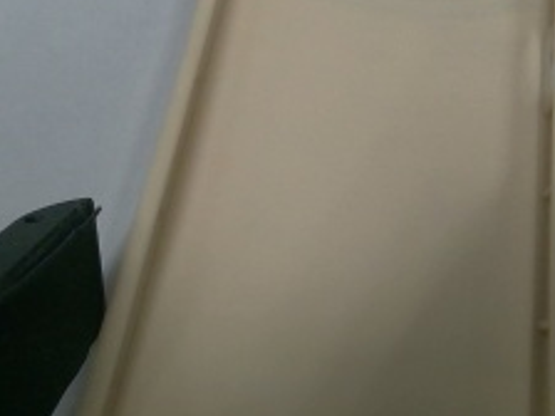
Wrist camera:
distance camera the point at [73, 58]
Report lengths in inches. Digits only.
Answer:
4.8
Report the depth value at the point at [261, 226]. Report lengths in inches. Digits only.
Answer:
3.9
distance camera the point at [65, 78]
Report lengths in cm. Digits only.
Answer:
12.1
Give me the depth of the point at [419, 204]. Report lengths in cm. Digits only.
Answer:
9.9
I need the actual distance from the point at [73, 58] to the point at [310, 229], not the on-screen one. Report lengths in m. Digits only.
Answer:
0.069
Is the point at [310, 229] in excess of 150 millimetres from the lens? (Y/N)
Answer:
N
